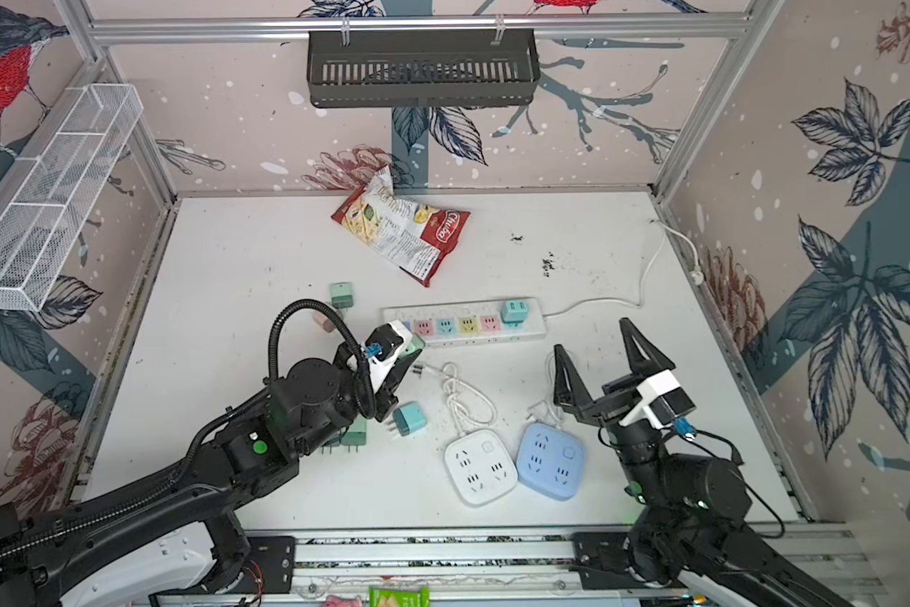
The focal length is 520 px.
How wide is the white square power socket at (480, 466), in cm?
10.8
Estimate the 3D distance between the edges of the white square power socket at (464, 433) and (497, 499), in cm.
10.4
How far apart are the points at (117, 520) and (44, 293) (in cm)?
35.6
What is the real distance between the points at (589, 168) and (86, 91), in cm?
105.8
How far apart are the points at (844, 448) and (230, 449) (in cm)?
88.1
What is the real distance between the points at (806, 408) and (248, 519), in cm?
91.1
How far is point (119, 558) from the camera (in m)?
0.485
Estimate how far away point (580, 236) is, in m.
1.144
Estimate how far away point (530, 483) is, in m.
0.802
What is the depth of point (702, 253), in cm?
113.1
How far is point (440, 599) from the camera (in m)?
0.727
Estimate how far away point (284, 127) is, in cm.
113.5
